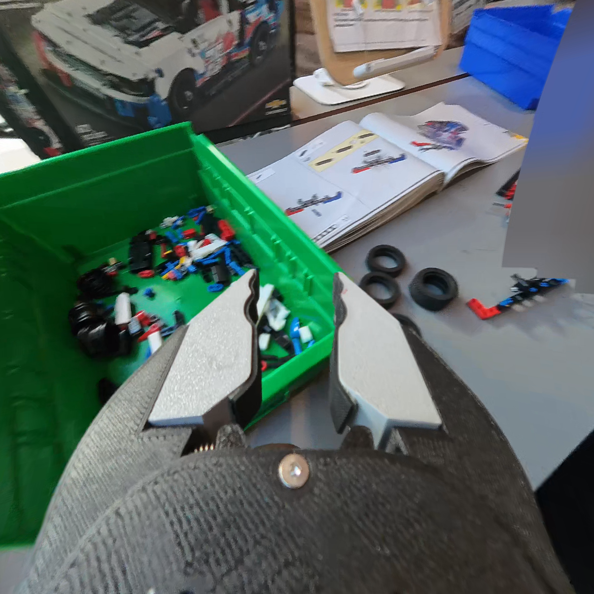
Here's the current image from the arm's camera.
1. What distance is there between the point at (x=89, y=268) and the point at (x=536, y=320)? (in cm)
49.7cm
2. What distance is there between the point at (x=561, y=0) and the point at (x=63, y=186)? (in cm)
127.7cm
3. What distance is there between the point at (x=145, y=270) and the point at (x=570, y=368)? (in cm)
44.4cm
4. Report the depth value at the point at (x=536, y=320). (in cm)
25.9cm
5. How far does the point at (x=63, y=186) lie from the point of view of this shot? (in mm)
253mm
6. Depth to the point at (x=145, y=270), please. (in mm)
289mm
